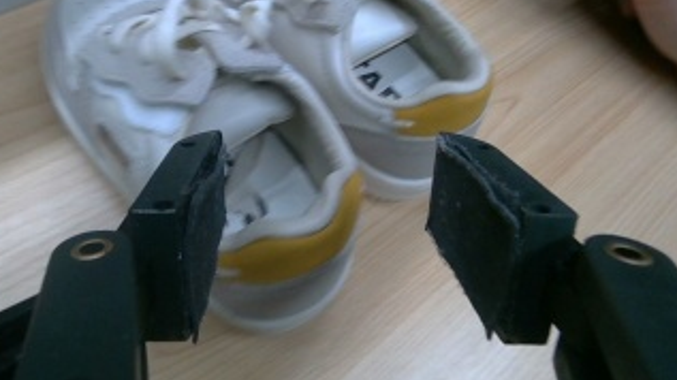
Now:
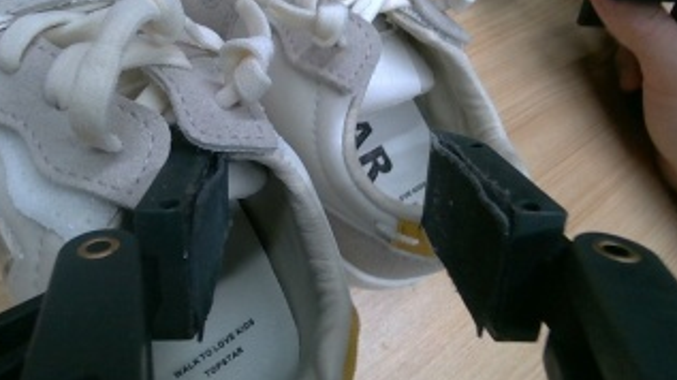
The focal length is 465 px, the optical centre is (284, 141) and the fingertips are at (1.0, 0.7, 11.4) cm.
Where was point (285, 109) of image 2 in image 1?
[300, 57]
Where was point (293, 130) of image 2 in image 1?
[305, 67]
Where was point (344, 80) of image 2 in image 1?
[332, 21]
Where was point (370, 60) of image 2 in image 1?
[350, 6]
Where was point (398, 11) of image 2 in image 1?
out of view
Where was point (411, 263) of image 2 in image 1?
[416, 148]
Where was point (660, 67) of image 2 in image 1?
out of view
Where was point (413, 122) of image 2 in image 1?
[412, 65]
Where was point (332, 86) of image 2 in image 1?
[325, 29]
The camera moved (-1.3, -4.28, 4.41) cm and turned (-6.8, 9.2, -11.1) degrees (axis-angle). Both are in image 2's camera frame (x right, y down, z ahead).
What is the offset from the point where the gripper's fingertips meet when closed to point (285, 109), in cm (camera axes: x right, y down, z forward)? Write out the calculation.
Match in image 1: (300, 57)
Lens distortion: small
Without the rotation = (300, 57) rotated by (6.8, -9.2, 11.1) degrees = (247, -4)
Parallax in y = -4 − 109 = -113 px
Pixels from centre = -4 − 141 = -145 px
Depth = (focal length × move down − pixels from centre × move ahead) / parallax = (465 × (-4.28) − (-145) × 4.41) / (-113) = (-1990.2 − (-639.45)) / (-113) = -1350.75 / (-113) = 12.0 cm
Right of the camera = (x − centre x) × depth / focal length = (285 − 284) × 12.0 / 465 = 0.0 cm
Down from the camera = (y − centre y) × depth / focal length = (109 − 141) × 12.0 / 465 = -0.8 cm
Offset = (right, down, depth) − fingertips = (0.0, -0.8, 12.0) − (1.0, 0.7, 11.4) = (-1.0, -1.5, 0.6) cm
Between the fingers? maybe
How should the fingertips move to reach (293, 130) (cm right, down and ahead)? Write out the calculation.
Match in image 1: (305, 67)
Lens distortion: small
Without the rotation = (305, 67) rotated by (6.8, -9.2, 11.1) degrees = (250, 7)
Parallax in y = 7 − 130 = -123 px
Pixels from centre = 7 − 141 = -134 px
Depth = (focal length × move down − pixels from centre × move ahead) / parallax = (465 × (-4.28) − (-134) × 4.41) / (-123) = (-1990.2 − (-590.94)) / (-123) = -1399.26 / (-123) = 11.4 cm
Right of the camera = (x − centre x) × depth / focal length = (293 − 284) × 11.4 / 465 = 0.2 cm
Down from the camera = (y − centre y) × depth / focal length = (130 − 141) × 11.4 / 465 = -0.3 cm
Offset = (right, down, depth) − fingertips = (0.2, -0.3, 11.4) − (1.0, 0.7, 11.4) = (-0.8, -1.0, 0.0) cm
Between the fingers? yes
